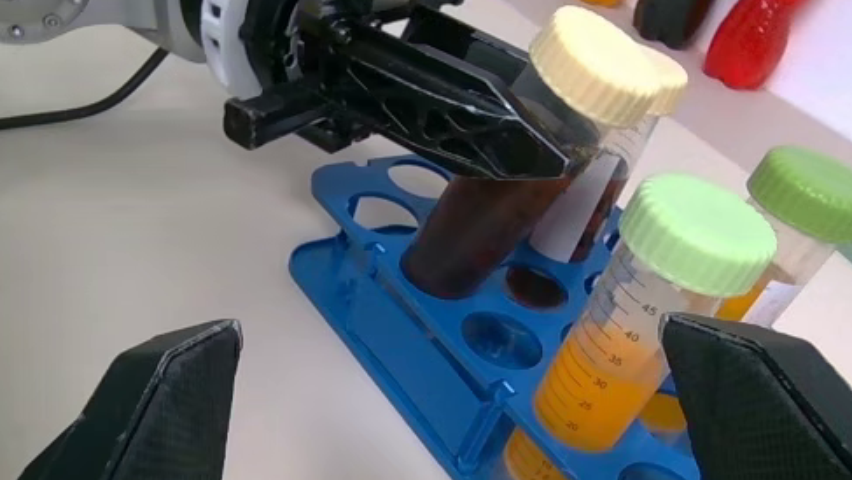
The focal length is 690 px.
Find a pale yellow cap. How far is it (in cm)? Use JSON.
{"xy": [583, 55], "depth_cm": 18.5}
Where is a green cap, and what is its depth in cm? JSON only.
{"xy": [688, 228], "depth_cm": 14.5}
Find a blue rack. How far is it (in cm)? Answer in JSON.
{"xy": [459, 365], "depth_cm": 21.4}
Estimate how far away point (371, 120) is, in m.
0.212
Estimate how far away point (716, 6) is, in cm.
61.7
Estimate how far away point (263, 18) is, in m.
0.212
